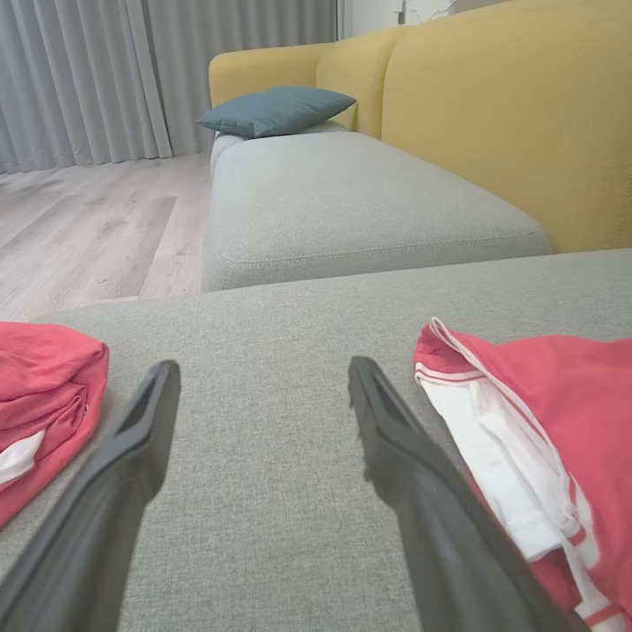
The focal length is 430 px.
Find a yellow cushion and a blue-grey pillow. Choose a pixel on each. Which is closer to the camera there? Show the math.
Yellow cushion: at (623, 111), depth ≈ 56.2 cm
Blue-grey pillow: at (280, 111), depth ≈ 158.7 cm
Depths: 56.2 < 158.7
Answer: yellow cushion
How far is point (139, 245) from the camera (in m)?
1.739
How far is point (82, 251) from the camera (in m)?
1.733
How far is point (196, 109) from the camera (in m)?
3.419
